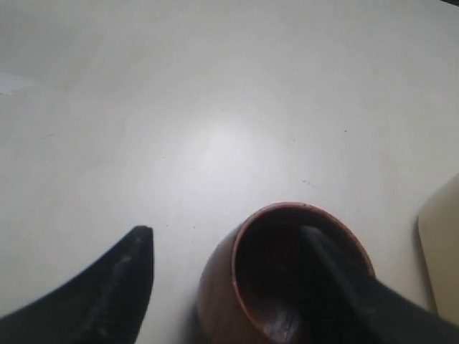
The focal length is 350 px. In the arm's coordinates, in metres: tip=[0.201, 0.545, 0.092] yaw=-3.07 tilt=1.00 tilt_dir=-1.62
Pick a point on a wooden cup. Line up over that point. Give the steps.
Wooden cup: pixel (223, 287)
Spot straight below the gripper: (204, 293)
Error right in the image ≈ 0.006 m
Error up in the image ≈ -0.001 m
Image right, in the arm's axes = (cos(yaw), sin(yaw)) = (cos(-3.07), sin(-3.07)) = (-0.997, -0.072)
Image up, in the arm's axes = (-sin(yaw), cos(yaw)) = (0.072, -0.997)
Move = error right × image right + error up × image up = 0.006 × (-0.997, -0.072) + (-0.001) × (0.072, -0.997) = (-0.006, 0.001) m
Goal = tip + move = (0.201, 0.545) + (-0.006, 0.001) = (0.195, 0.546) m
Length of the move = √((-0.006)² + 0.001²) = 0.006 m
Lined up before moving (within 0.02 m)? 0.006 < 0.02, so yes
